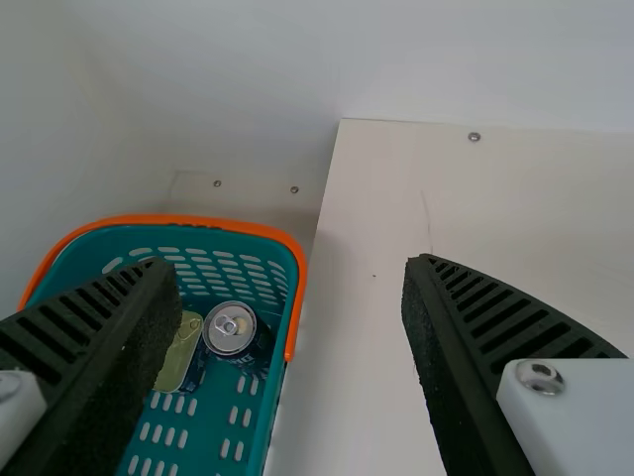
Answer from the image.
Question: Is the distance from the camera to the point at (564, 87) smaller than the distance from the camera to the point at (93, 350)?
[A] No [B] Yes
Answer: A

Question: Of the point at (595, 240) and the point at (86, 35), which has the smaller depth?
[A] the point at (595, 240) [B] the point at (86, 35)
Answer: A

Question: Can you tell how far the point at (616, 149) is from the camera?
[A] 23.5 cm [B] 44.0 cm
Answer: B

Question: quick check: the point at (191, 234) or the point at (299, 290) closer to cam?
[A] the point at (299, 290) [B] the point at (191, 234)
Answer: A

